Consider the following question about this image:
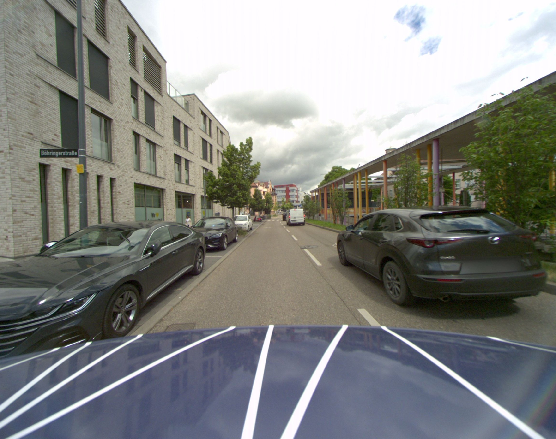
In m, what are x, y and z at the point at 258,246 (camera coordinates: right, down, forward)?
(-1.06, 1.38, 11.07)

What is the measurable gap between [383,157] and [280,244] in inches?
504

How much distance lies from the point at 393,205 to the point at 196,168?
20083 mm

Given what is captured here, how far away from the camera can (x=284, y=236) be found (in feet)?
44.6

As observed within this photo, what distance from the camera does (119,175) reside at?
12378 mm

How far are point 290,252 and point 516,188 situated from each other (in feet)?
20.1

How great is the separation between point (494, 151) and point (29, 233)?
1423 centimetres

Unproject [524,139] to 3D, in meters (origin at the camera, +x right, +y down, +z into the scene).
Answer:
(5.50, -1.80, 5.06)

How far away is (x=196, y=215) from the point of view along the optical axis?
75.6ft

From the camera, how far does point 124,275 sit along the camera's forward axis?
299 cm

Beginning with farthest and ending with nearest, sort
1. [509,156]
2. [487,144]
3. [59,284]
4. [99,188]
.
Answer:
[99,188]
[487,144]
[509,156]
[59,284]

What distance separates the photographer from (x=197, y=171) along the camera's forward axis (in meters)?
23.4

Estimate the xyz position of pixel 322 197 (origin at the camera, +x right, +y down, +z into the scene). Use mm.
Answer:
(9916, -5196, 50648)

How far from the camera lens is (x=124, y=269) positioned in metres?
3.03

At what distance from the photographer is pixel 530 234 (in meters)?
2.42

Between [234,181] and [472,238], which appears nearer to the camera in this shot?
[472,238]

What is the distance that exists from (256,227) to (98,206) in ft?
56.7

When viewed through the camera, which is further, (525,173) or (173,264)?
(525,173)

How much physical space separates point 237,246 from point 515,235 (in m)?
10.0

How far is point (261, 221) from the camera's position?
1619 inches

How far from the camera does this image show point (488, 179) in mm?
5105

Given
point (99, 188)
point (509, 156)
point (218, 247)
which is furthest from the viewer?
point (99, 188)
